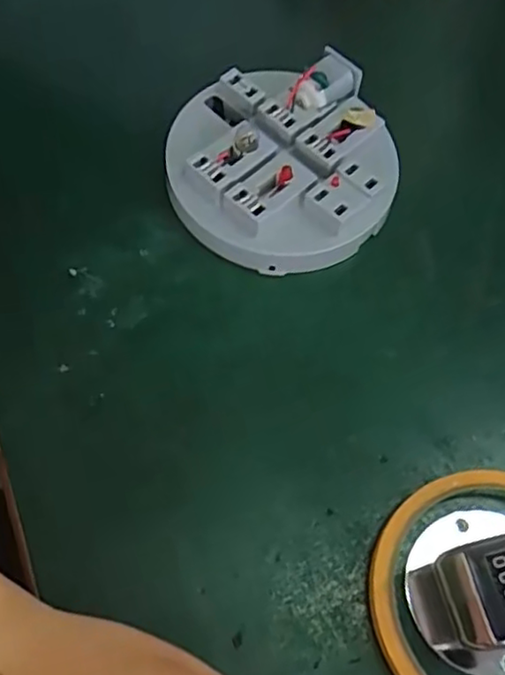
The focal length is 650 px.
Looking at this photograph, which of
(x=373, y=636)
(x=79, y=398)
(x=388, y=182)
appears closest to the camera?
(x=373, y=636)

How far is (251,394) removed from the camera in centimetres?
26.7

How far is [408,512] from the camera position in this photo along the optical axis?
23.2cm

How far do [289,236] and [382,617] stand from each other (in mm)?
151

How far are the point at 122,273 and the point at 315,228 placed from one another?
8.5 centimetres

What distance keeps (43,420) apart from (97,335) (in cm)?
4.0

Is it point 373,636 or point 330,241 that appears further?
point 330,241

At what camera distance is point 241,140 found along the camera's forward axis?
28.4 cm

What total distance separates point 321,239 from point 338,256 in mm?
13

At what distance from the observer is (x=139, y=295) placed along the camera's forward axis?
0.900 ft

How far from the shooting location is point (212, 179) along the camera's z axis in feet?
0.903

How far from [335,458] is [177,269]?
0.106m

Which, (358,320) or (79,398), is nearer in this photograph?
(79,398)

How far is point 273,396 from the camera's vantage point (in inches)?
10.67

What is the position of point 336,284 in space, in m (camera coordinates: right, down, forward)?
(0.037, -0.024, 0.288)

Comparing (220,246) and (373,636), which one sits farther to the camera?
(220,246)

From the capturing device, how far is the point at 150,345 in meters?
0.268

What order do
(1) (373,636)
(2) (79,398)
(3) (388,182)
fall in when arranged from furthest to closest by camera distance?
(3) (388,182) → (2) (79,398) → (1) (373,636)

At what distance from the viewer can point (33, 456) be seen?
0.810ft

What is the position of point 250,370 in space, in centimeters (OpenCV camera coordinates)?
(-0.1, 1.4, 27.0)

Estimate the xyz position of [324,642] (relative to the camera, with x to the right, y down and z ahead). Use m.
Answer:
(0.025, 0.106, 0.222)

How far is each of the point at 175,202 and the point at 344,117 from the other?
0.285 feet

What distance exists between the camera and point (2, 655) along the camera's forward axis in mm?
182
